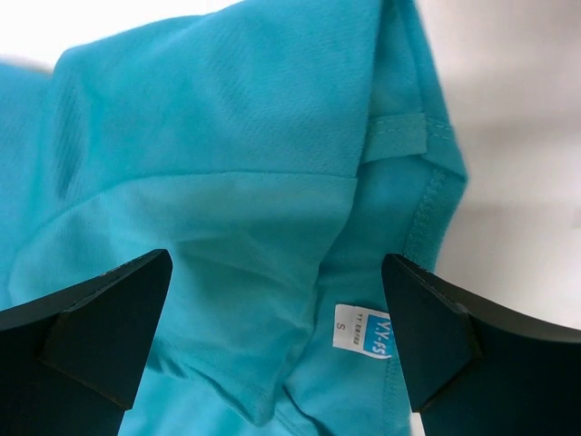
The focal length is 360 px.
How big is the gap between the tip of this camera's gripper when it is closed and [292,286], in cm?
1.2

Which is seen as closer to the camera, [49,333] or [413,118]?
[49,333]

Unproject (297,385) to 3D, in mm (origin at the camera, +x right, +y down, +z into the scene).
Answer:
(3, 81, 176)

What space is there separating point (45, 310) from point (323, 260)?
9.7 centimetres

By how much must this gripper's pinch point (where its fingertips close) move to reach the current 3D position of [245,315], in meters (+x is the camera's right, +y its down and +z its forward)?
(-0.014, 0.024, 0.009)

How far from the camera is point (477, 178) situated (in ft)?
0.429

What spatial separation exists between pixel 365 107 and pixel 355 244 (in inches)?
2.13

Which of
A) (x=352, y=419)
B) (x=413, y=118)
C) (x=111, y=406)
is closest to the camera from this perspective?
(x=111, y=406)

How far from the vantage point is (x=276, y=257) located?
145 millimetres

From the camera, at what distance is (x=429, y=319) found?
0.334 ft

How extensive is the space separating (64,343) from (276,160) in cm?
8.4

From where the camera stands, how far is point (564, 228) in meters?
0.131

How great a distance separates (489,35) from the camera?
0.113 metres

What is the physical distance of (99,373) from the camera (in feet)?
0.316

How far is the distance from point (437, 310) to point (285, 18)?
10.3 centimetres

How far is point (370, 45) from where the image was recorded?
114mm

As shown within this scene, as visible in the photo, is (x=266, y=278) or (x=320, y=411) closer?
(x=266, y=278)

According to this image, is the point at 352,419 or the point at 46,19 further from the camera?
the point at 352,419

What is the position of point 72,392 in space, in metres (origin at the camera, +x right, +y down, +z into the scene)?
(-0.053, 0.041, 0.085)

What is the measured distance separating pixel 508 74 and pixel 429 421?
0.112 meters

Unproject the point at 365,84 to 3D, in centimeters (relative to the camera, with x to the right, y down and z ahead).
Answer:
(2.5, -4.6, 11.7)

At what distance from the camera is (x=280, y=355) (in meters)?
0.166

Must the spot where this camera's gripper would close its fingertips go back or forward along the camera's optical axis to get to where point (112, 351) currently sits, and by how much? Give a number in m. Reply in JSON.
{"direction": "back", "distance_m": 0.046}

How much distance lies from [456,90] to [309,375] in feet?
0.456

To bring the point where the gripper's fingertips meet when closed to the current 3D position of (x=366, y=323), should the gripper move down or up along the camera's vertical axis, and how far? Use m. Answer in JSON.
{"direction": "down", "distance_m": 0.027}

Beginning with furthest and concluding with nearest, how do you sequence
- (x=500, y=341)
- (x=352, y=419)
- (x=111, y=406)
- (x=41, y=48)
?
(x=352, y=419) > (x=41, y=48) > (x=111, y=406) > (x=500, y=341)

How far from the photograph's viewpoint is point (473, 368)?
0.258ft
